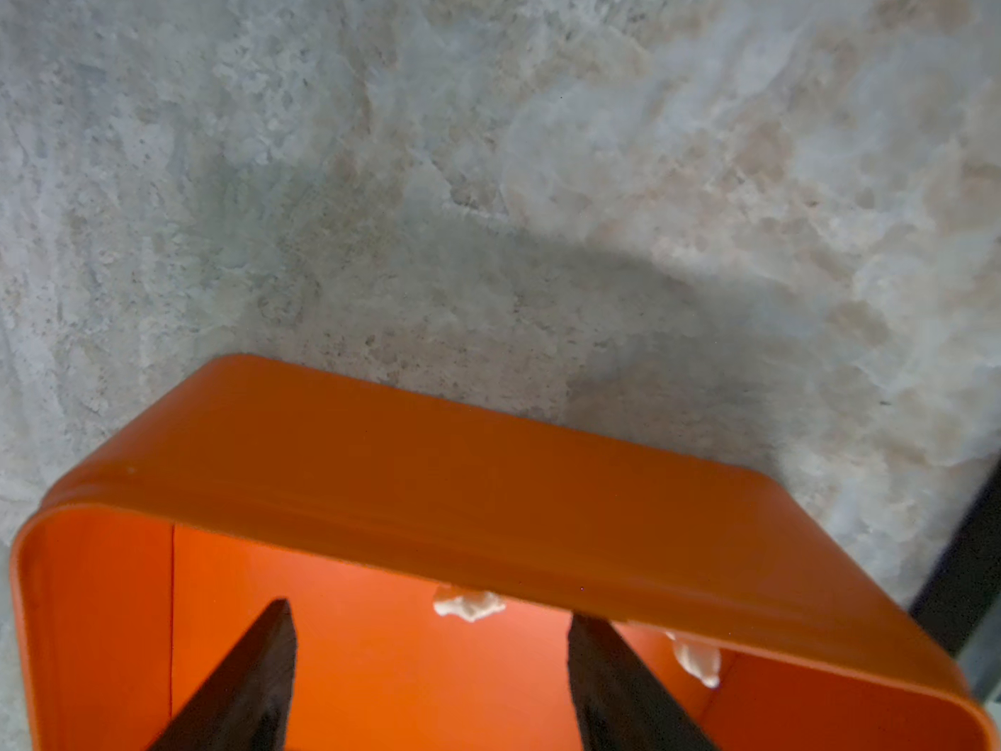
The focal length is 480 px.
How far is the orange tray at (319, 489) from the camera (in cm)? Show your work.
Physical size ≈ 16.8 cm
Opposite edges: (11, 558), (849, 558)
Size in the image = 849 − 11 = 838 px
Distance from the camera = focal length × physical size / size in the image = 480 × 16.8 / 838 = 9.6 cm
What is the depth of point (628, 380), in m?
0.13
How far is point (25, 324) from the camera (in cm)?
13.6
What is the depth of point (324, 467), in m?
0.09
